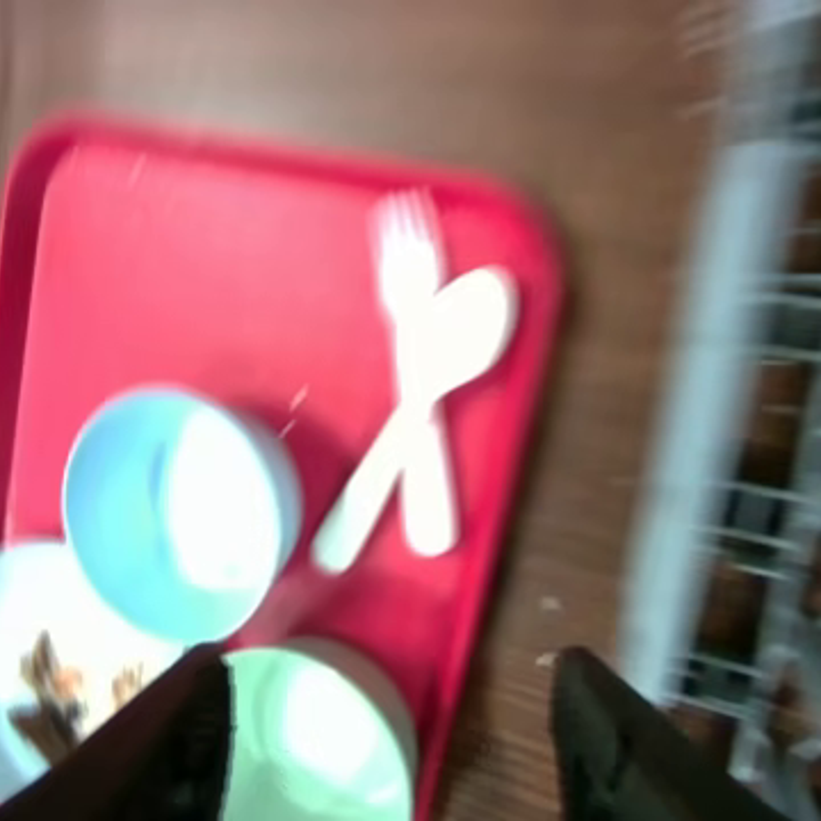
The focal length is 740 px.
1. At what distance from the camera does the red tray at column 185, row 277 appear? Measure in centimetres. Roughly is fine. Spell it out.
Thirty-seven centimetres
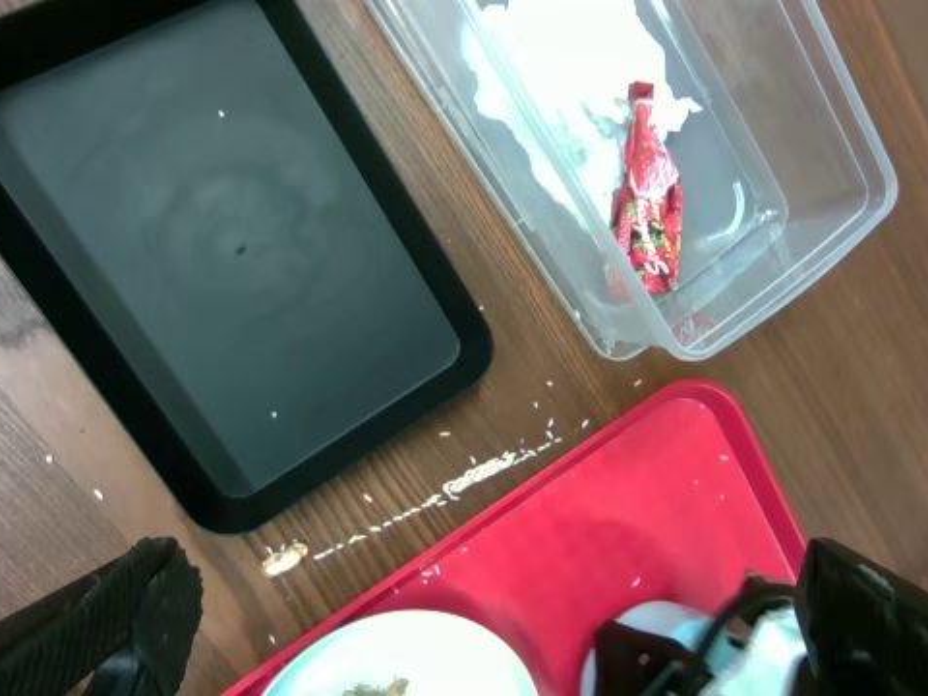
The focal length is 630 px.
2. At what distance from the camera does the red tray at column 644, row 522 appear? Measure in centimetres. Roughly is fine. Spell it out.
Forty-four centimetres
